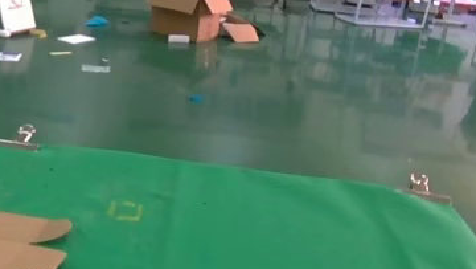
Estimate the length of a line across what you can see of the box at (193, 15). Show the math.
Real size ≈ 57.3 cm
Edges: (151, 11), (219, 19)
Size in pixels = √((219 - 151)² + (19 - 11)²) = 68 px
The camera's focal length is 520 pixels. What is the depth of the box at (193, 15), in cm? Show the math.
Depth = focal length · real size / size in pixels = 520 · 57.3 / 68 = 438.2 cm
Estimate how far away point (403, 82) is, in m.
3.850
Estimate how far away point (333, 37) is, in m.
4.884
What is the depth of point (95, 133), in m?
2.650
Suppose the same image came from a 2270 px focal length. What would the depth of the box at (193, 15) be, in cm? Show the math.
Depth = focal length · real size / size in pixels = 2270 · 57.3 / 68 = 1912.8 cm
